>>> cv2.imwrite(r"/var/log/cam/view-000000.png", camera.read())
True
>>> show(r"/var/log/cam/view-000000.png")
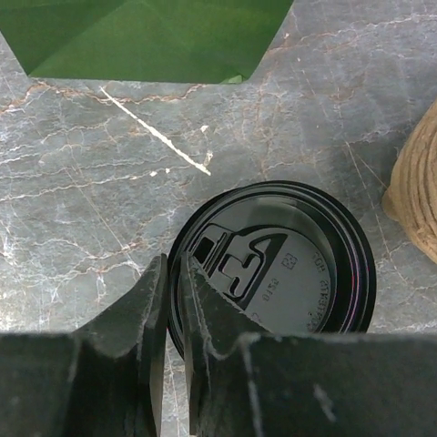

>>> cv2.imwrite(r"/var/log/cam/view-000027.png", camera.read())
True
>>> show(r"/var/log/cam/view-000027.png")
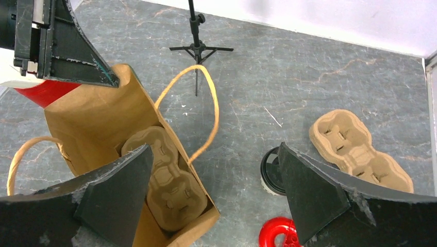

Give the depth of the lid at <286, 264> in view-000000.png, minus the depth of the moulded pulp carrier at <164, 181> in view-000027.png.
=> -10.4 inches
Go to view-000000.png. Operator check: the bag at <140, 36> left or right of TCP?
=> left
